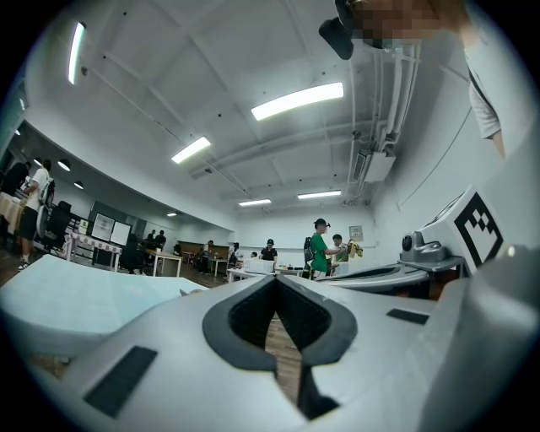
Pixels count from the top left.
### Relative to the camera, is the spot at x=177, y=156 nearer than the spot at x=197, y=179? Format: JSON
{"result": true}

### What's the spatial distance between the spot at x=247, y=261 and the spot at x=259, y=97, in cm? Format: JSON
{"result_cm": 297}

### Compute the norm of the vector from the spot at x=245, y=190 to the spot at x=196, y=194. Answer in cm. Format: JSON
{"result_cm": 174}

### need distance the spot at x=315, y=153 to the spot at x=197, y=179
Answer in cm. Format: JSON
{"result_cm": 367}

### From the camera's point of view, is the spot at x=247, y=261 or the spot at x=245, y=190 farther away? Format: JSON
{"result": "spot at x=245, y=190"}

### Need depth of the spot at x=315, y=153 from the camera. Answer in cm. Format: JSON
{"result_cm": 278}

### Estimate how far from the lens the spot at x=196, y=194 is. Answer in cm. Format: JSON
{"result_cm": 401}

### Report the depth value at the spot at x=259, y=97. Answer in cm. Format: JSON
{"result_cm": 176}

